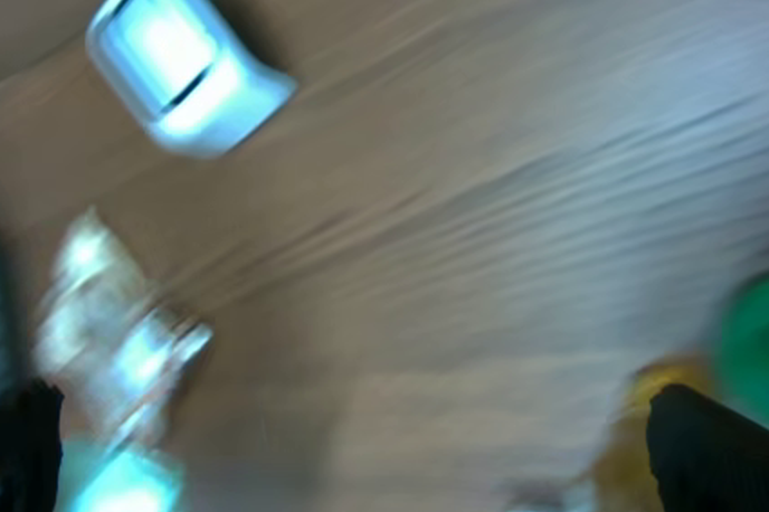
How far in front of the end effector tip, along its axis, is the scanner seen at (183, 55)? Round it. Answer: 0.35 metres
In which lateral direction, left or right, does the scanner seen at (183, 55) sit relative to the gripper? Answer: Left
